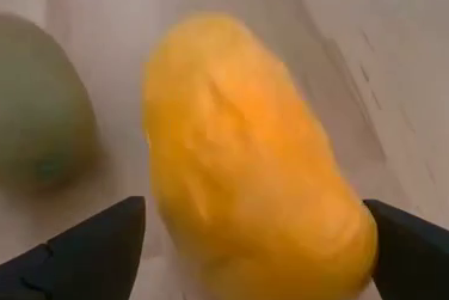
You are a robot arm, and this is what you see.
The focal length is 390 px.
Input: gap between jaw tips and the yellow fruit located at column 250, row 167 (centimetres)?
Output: about 2.9 cm
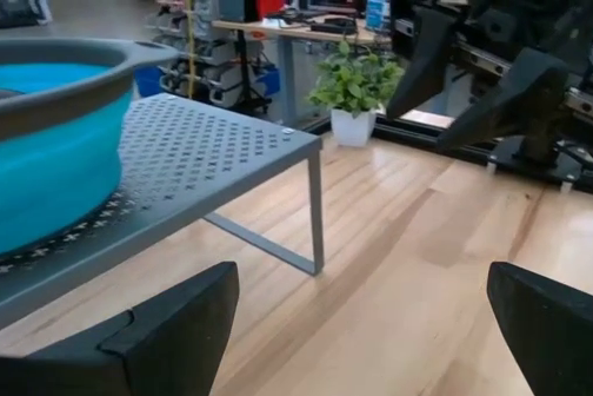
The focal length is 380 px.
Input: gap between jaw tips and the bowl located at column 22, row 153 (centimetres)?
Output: about 15.2 cm
